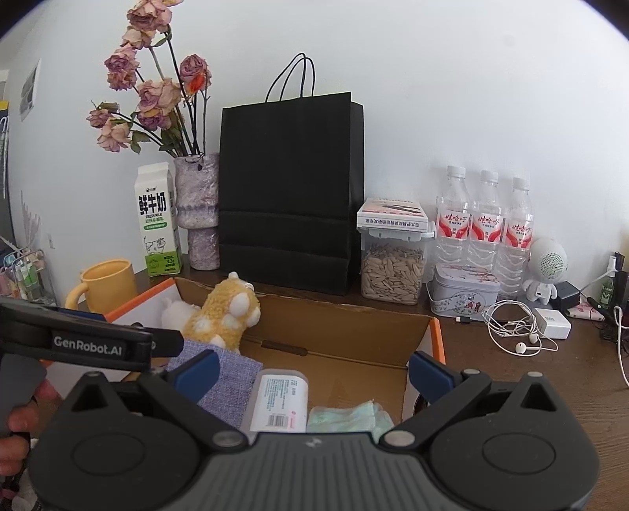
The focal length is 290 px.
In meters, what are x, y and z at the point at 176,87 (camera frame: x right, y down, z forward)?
(-0.242, -0.344, 0.383)

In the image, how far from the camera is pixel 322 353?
332mm

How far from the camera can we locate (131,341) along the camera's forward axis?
13.5 centimetres

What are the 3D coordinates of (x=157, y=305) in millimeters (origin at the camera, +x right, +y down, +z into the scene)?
(-197, 26, 328)

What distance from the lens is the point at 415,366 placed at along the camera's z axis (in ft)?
0.399

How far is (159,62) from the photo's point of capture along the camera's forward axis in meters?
0.533

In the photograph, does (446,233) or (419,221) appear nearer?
(419,221)

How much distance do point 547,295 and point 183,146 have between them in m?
0.742

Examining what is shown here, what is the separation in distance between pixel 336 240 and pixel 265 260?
0.454ft

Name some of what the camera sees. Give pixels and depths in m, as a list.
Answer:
- crumpled pale green plastic bag [349, 417]: 0.181 m
- white labelled bottle [281, 400]: 0.180 m

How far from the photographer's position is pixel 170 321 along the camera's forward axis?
30.8cm

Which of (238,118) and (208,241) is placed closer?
(238,118)

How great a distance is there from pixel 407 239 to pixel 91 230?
3.715ft

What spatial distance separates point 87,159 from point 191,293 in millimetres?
945

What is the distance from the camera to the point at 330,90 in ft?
1.545

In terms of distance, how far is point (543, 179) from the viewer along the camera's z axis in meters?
0.391

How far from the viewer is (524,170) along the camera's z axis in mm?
401
